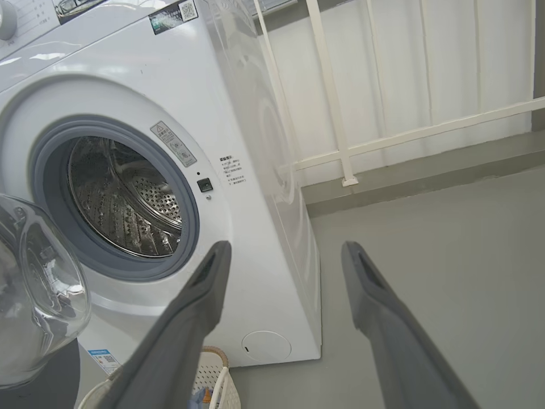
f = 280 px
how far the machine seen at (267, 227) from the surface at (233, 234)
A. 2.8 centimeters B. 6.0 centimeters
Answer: B
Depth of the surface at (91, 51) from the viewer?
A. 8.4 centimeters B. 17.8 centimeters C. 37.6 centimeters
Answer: C
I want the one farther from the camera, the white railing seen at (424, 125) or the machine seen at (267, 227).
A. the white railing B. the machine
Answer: A
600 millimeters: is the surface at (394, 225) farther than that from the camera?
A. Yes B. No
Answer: A
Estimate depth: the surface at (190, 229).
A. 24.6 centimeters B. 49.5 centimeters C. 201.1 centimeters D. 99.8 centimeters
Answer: B
